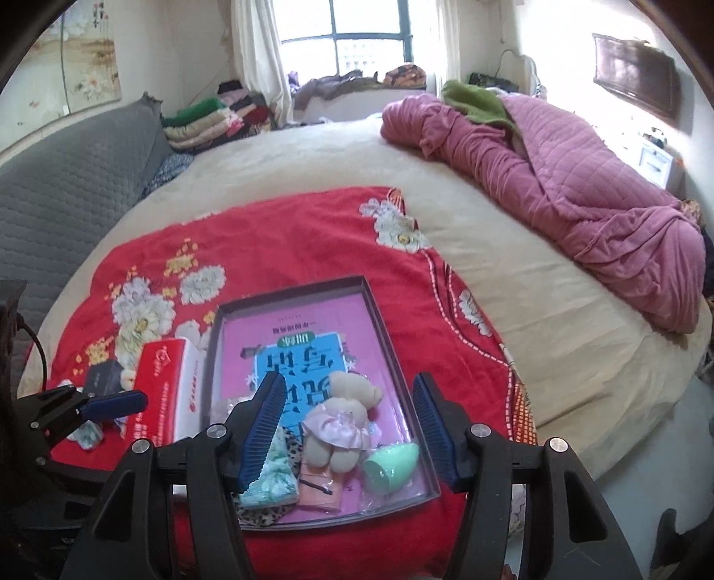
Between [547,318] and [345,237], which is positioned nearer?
[547,318]

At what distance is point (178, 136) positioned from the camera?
1.356 metres

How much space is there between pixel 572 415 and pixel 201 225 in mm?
836

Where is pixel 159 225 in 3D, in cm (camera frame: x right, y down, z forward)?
(-62.4, -26.0, 71.1)

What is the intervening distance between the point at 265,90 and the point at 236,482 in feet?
9.288

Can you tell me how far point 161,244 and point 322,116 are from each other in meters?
2.489

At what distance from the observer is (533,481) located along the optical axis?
0.063 meters

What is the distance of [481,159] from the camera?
620 millimetres

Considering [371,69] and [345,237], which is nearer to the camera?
[345,237]

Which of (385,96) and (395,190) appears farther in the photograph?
(385,96)

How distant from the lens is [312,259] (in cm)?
48.3

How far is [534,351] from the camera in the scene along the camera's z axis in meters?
0.315

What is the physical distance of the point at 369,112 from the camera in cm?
237.2

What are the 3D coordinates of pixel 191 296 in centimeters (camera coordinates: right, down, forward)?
(-30.1, -1.7, 45.5)

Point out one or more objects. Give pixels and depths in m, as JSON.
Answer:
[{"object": "green egg", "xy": [393, 464], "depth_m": 0.209}, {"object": "pink dress", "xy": [344, 424], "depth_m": 0.230}]

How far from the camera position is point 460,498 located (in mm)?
206

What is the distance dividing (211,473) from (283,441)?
193mm

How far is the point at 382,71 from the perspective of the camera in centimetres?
212.0
